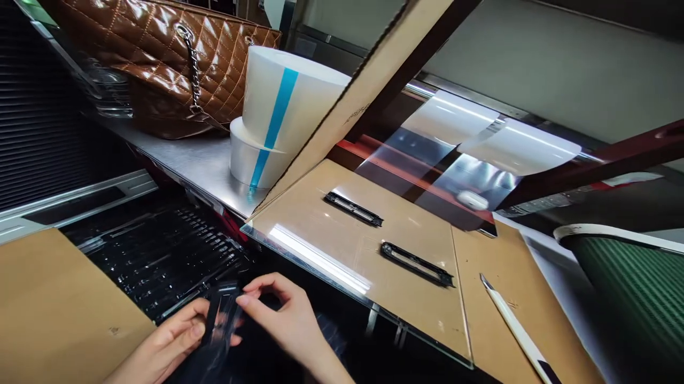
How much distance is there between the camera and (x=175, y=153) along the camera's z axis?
31.4cm

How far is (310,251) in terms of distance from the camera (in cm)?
100.2

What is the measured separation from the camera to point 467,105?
0.927 ft

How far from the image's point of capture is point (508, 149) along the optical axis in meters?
0.294

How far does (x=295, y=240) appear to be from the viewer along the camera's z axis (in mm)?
1017

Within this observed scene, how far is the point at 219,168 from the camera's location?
32.1 centimetres

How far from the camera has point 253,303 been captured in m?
0.182

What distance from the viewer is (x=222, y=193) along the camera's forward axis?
29.3 cm

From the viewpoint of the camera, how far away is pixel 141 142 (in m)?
0.308
